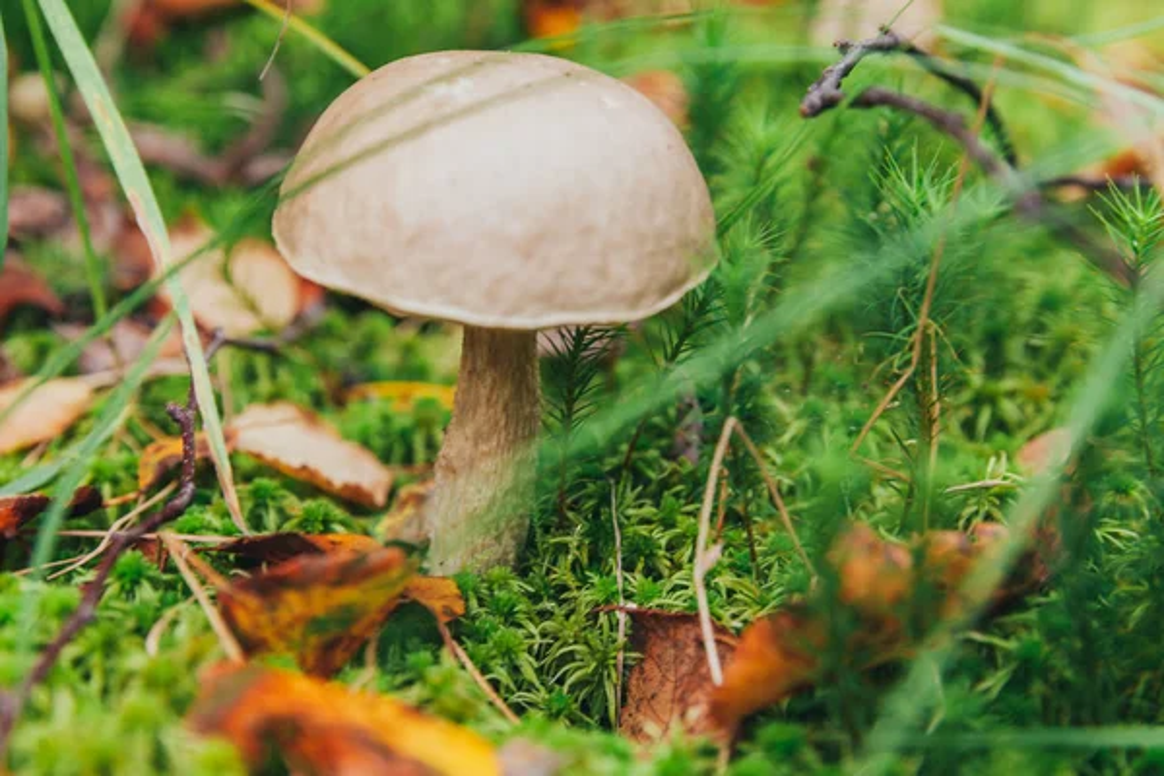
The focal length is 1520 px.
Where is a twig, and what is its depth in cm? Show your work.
Position in the image: (709, 555)
Edge pixels: (712, 683), (730, 418)
Apparent span = sqrt((730 - 712)^2 + (683 - 418)^2) = 266 px
Actual span: about 4.7 cm
Depth = focal length * actual span / apparent span = 1520 * 4.7 / 266 = 26.9 cm
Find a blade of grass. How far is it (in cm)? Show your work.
Position in the image: (80, 474)
Edge pixels: (18, 652), (165, 319)
Apparent span = sqrt((165 - 18)^2 + (652 - 319)^2) = 364 px
Actual span: about 6.1 cm
Depth = focal length * actual span / apparent span = 1520 * 6.1 / 364 = 25.5 cm
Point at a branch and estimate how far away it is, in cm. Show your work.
Position in the image: (1003, 177)
Edge pixels: (873, 86), (1131, 278)
Apparent span = sqrt((1131 - 873)^2 + (278 - 86)^2) = 322 px
Actual span: about 5.4 cm
Depth = focal length * actual span / apparent span = 1520 * 5.4 / 322 = 25.5 cm
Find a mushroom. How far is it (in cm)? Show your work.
Position in the image: (495, 241)
Edge pixels: (487, 567), (499, 55)
Apparent span = sqrt((499 - 487)^2 + (567 - 55)^2) = 512 px
Actual span: about 8.6 cm
Depth = focal length * actual span / apparent span = 1520 * 8.6 / 512 = 25.5 cm
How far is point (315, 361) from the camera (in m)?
0.399
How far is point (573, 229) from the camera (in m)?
0.251
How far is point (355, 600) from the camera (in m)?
0.253
